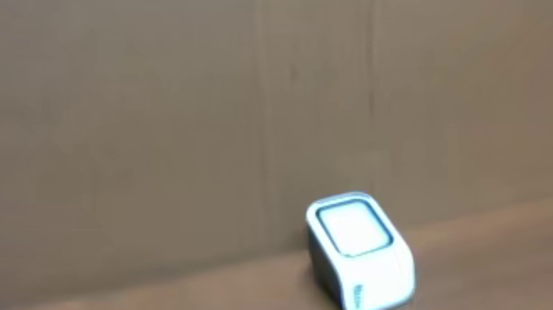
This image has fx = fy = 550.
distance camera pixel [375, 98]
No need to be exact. Roughly 69 cm.
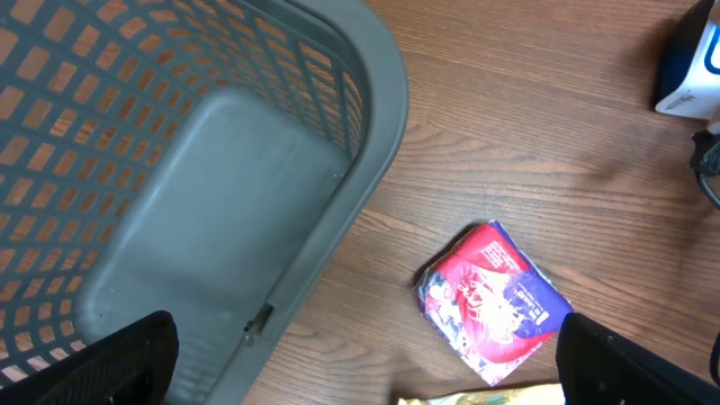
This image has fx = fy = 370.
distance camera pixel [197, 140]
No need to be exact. Roughly 46 cm.
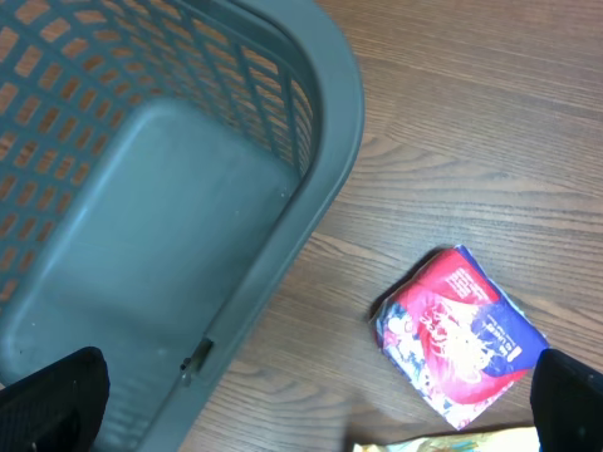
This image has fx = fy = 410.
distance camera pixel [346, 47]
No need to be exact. Roughly 18 cm.
